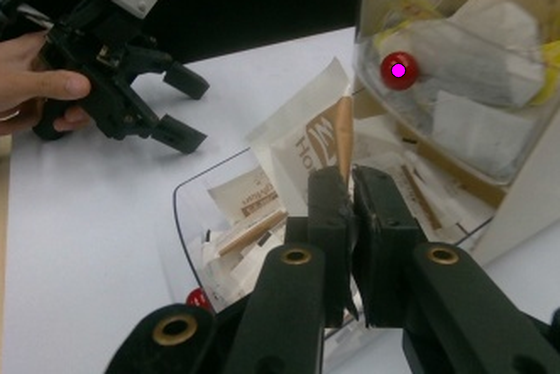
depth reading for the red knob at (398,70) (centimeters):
16
